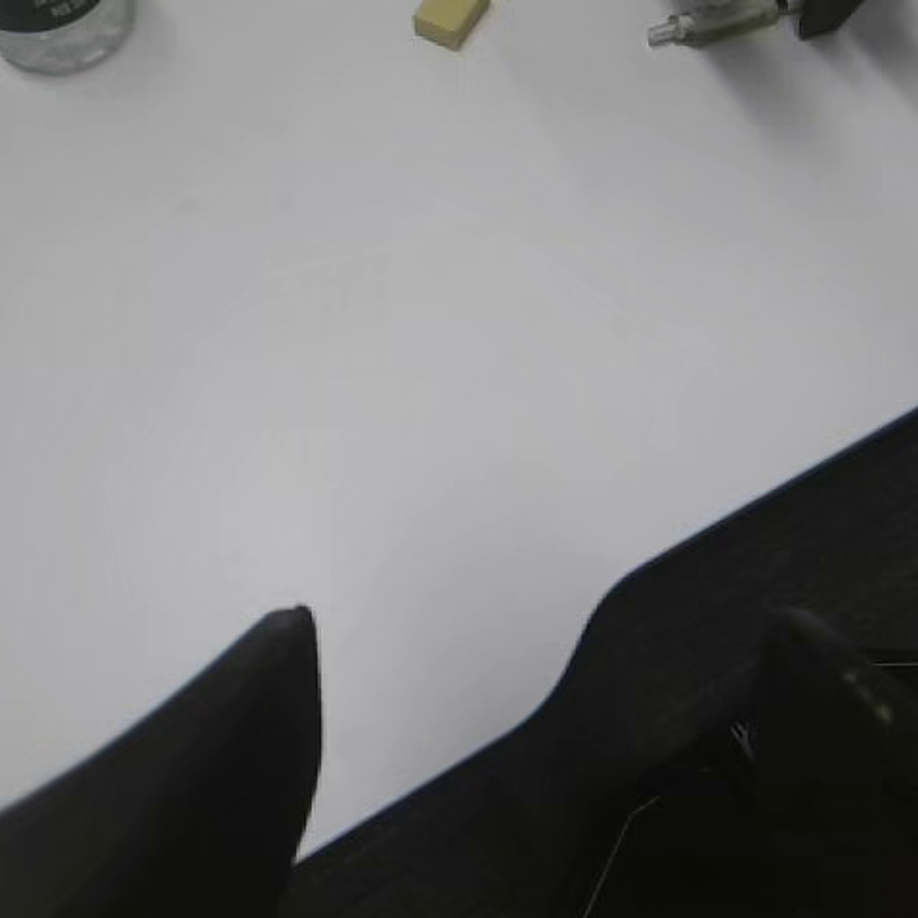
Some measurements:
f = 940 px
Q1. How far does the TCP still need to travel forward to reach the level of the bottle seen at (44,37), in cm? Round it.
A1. 31 centimeters

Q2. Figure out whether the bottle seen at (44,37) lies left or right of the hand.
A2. Left

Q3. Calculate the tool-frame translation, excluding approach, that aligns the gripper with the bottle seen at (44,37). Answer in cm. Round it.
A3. Left by 19 centimeters and up by 8 centimeters

